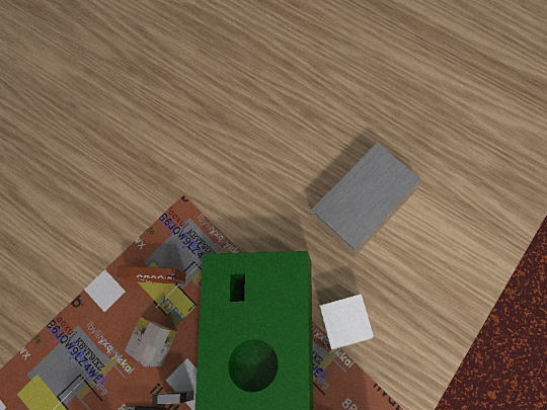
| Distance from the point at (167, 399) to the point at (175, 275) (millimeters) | 135 millimetres |
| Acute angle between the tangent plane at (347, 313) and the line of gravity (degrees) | 90 degrees |
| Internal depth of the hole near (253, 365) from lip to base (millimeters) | 34 millimetres |
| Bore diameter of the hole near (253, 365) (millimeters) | 53 millimetres |
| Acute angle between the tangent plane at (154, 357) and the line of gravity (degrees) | 1 degree |
